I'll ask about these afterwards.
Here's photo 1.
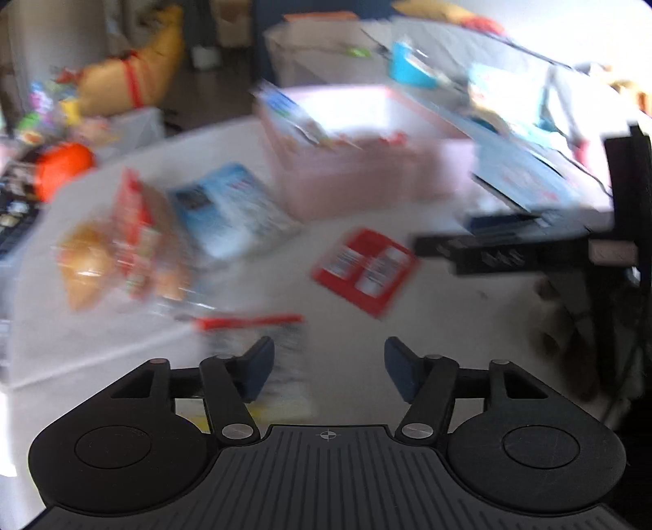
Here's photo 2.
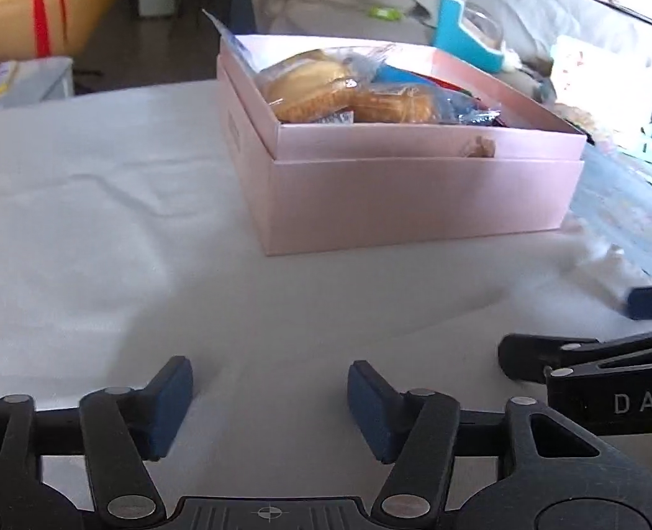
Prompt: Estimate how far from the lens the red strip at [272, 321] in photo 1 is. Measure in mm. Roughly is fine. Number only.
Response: 203

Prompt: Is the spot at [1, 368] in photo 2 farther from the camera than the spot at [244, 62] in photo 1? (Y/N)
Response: N.

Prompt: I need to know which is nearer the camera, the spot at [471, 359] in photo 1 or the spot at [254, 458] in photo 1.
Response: spot at [254, 458] in photo 1

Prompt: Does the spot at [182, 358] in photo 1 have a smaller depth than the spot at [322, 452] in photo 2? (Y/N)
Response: N.

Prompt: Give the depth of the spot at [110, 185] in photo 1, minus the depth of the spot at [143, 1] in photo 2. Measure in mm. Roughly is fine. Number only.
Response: -2978

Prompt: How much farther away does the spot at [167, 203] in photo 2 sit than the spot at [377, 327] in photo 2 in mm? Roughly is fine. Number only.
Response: 51

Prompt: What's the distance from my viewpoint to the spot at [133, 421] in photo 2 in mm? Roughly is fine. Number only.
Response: 87

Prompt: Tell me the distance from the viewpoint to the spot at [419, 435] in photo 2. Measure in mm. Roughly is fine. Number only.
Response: 84

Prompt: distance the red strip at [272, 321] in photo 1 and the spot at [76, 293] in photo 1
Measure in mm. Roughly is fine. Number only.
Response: 172

